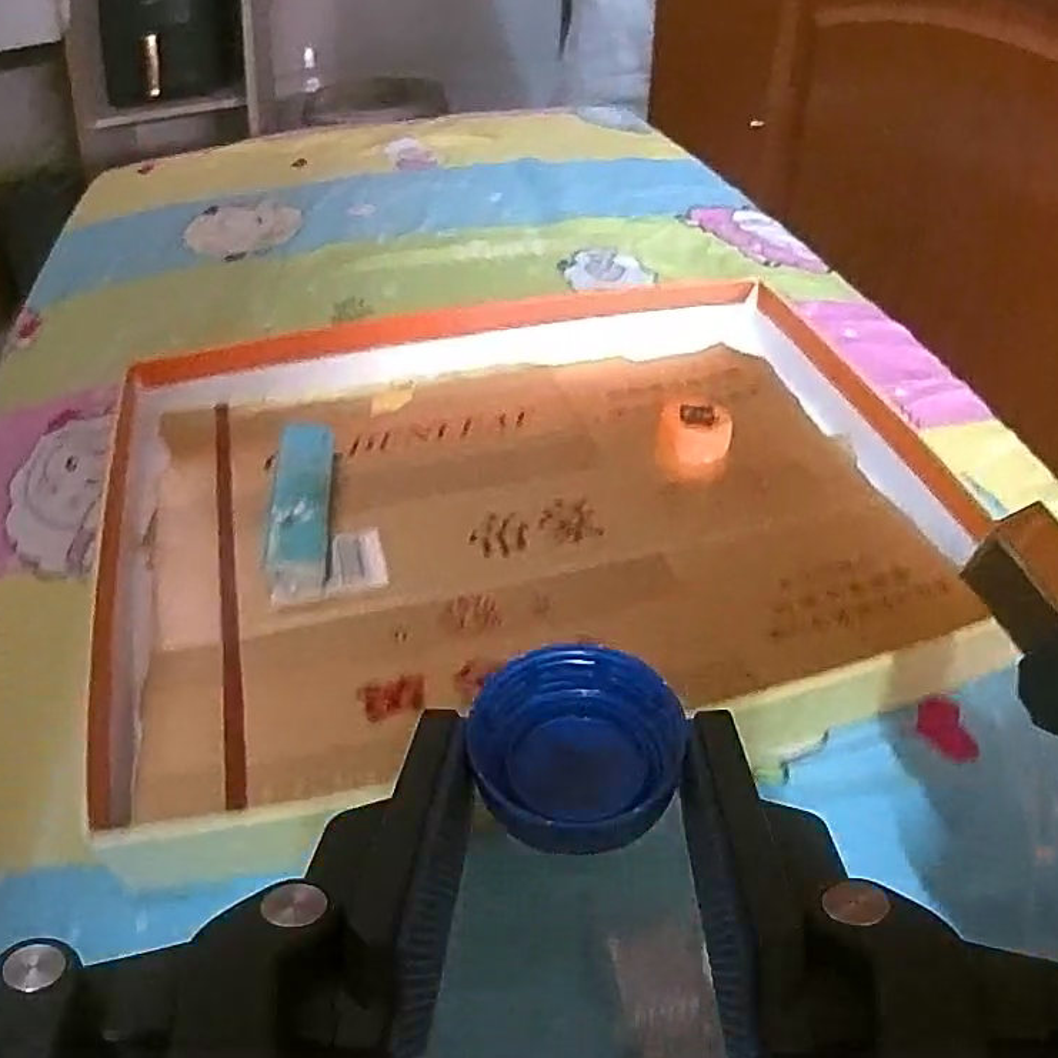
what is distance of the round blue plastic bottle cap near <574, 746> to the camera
~115 mm
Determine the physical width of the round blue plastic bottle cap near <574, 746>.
~29 mm
